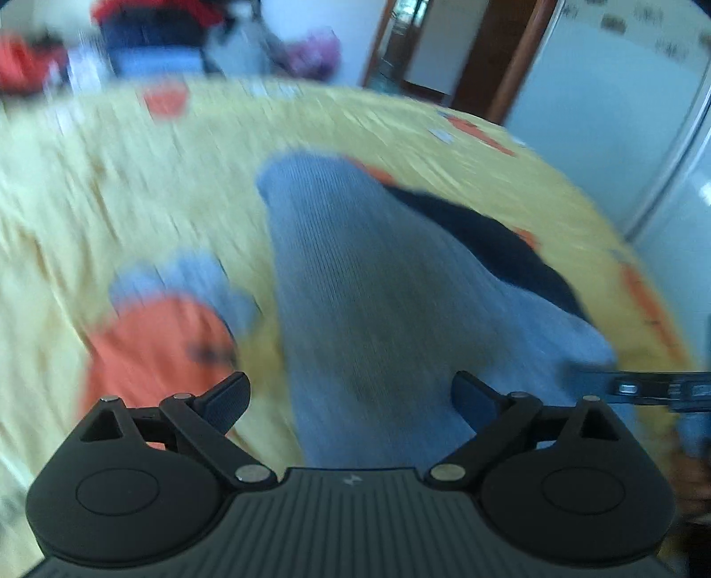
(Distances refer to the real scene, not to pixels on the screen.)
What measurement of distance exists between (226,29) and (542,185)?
66.43 inches

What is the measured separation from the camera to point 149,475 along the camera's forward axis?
0.172 feet

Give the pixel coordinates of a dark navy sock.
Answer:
(489,240)

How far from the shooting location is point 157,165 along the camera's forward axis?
0.279 meters

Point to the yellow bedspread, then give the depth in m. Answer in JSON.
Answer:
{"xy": [133, 178], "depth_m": 0.255}

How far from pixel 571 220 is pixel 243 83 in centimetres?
61.3

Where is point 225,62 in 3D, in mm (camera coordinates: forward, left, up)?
(1258, 622, 1152)

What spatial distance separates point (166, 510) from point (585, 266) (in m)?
0.472

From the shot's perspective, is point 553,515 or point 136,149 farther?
point 136,149

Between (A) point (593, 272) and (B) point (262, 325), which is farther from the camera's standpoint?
(A) point (593, 272)

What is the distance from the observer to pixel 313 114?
43.6 cm

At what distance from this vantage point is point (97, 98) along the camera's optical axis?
13.94 inches

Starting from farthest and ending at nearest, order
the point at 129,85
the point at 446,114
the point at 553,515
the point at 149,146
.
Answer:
the point at 446,114 > the point at 129,85 > the point at 149,146 > the point at 553,515

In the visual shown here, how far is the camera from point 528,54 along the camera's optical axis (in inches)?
37.80

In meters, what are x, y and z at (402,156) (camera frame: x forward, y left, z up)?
(0.410, -0.068, 0.184)

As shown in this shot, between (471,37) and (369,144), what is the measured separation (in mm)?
4028

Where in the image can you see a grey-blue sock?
(365, 289)

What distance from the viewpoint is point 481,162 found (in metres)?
0.490

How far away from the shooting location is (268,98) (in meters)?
0.450

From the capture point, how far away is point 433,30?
2.858m
